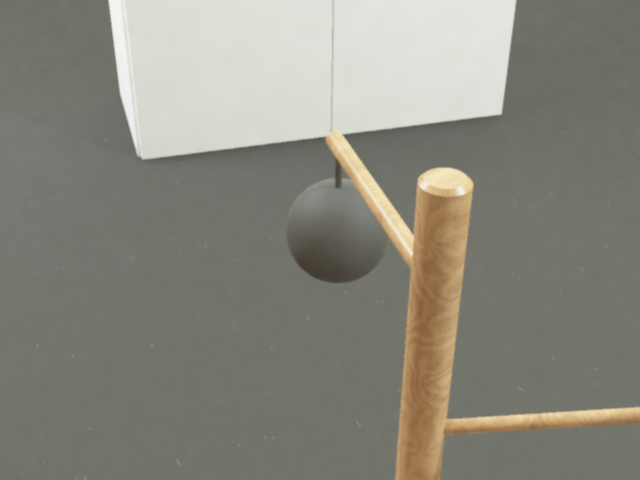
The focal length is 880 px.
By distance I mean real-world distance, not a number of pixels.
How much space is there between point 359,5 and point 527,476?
0.645 meters

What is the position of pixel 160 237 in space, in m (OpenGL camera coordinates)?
(-0.177, 0.003, -0.977)

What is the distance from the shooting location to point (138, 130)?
111.7 cm

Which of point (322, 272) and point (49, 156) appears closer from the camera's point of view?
point (322, 272)

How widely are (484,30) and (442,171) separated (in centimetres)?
90.3

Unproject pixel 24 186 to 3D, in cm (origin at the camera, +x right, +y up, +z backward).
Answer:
(-35.9, 6.5, -107.3)

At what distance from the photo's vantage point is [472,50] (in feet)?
3.894

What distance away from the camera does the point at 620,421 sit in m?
0.361

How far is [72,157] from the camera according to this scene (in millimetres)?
1138

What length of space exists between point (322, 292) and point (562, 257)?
267 mm

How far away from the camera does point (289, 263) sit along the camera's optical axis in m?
0.935

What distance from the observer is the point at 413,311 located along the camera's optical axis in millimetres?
349

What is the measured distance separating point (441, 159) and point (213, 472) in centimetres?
58.6

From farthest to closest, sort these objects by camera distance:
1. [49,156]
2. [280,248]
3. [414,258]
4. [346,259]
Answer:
1. [49,156]
2. [280,248]
3. [346,259]
4. [414,258]

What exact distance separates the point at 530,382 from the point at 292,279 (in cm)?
26.5

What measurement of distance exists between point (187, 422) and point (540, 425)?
423mm

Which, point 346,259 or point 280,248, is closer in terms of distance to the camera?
point 346,259

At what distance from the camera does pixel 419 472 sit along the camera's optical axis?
0.391 meters

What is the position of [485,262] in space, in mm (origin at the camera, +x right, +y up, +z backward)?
(176, -24, -940)

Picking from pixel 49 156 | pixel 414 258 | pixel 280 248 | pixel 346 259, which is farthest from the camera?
pixel 49 156

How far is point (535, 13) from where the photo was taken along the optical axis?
1.644 meters

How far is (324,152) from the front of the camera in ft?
3.790

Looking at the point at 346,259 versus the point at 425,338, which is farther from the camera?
the point at 346,259
